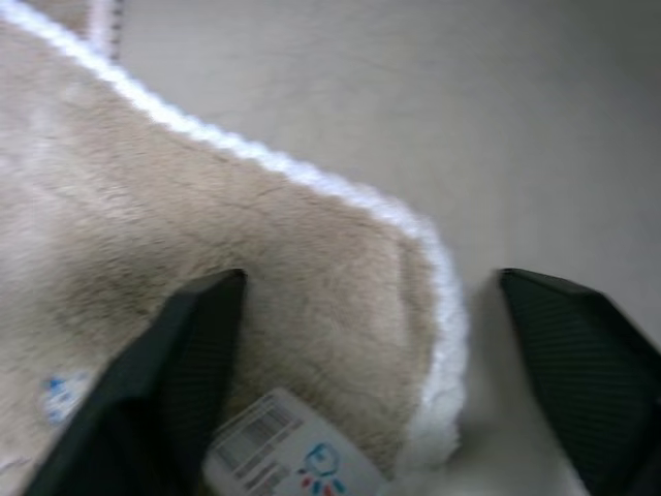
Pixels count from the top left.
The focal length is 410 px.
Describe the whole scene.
A beige, plush-looking cloth with a thick white stitched edge lies on a plain greyish surface. A white tag with a barcode and a small colourful logo sits on the cloth near the bottom of the view. Two dark gripper fingers reach in from the lower left and the right, and the picture is rather blurry.
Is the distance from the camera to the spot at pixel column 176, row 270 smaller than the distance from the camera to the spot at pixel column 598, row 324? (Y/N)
N
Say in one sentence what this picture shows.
It shows a blurry close-up of a beige cloth with a white edge on a greyish surface, with two dark gripper fingers in the foreground.
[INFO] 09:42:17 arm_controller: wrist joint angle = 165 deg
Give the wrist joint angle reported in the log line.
165 degrees
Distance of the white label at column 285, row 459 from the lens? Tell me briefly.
The camera is 3.0 inches from the white label at column 285, row 459.
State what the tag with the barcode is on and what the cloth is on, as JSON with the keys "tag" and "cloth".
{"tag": "on the beige cloth", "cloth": "on the greyish surface"}
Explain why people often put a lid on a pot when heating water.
A lid keeps heat and steam in, so the water boils sooner and uses less energy.
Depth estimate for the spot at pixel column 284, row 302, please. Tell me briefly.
Approximately 3.9 inches.
